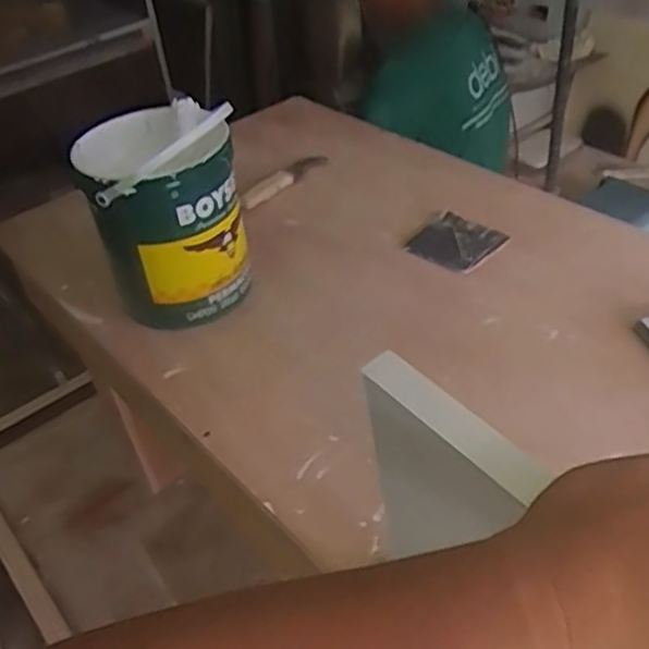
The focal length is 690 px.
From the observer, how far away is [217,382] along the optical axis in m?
0.745

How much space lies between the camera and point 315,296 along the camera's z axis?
0.811m

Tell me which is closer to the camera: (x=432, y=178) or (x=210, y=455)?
(x=210, y=455)

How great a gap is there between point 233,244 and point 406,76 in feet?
2.354

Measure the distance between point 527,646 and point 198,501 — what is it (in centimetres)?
113.9

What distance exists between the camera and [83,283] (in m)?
0.881

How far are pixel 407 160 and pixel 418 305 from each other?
0.338 meters

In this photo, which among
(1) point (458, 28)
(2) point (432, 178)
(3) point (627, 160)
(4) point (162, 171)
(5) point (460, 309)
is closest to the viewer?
(4) point (162, 171)

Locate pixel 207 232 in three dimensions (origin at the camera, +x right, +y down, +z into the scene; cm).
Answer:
(-12.6, -9.9, 74.7)

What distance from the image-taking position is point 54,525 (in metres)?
1.269

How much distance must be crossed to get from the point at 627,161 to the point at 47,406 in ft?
5.590

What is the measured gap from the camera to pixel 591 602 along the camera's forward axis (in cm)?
23.7

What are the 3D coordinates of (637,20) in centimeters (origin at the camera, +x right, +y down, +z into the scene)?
(86.3, -83.9, 191.0)

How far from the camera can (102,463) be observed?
4.419 ft

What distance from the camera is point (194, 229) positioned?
0.733 metres

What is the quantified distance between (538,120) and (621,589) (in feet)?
6.812

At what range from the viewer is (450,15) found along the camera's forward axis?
1.282 m

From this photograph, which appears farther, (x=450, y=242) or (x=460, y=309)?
(x=450, y=242)

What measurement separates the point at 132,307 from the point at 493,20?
6.043 feet

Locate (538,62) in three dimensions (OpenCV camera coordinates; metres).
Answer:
(0.628, -0.768, 2.031)

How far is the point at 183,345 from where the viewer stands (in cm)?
77.9

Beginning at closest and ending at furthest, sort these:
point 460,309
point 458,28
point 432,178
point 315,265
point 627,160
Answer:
point 460,309
point 315,265
point 432,178
point 458,28
point 627,160

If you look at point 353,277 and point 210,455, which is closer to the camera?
point 210,455
